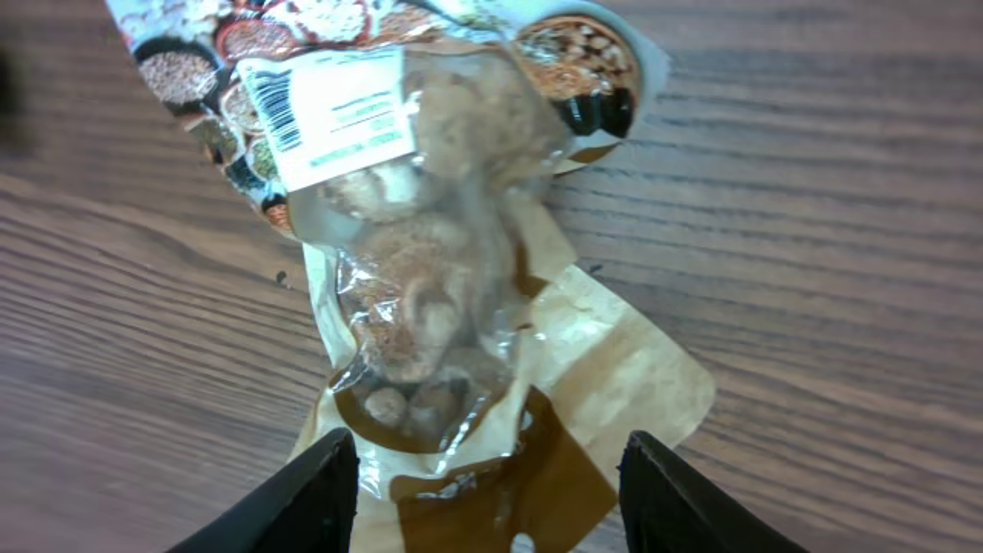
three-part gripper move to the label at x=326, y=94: Left: 43 mm, up: 60 mm and forward: 67 mm.
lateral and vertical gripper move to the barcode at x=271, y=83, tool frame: Left: 59 mm and up: 62 mm.
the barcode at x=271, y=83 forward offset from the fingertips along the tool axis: 72 mm.
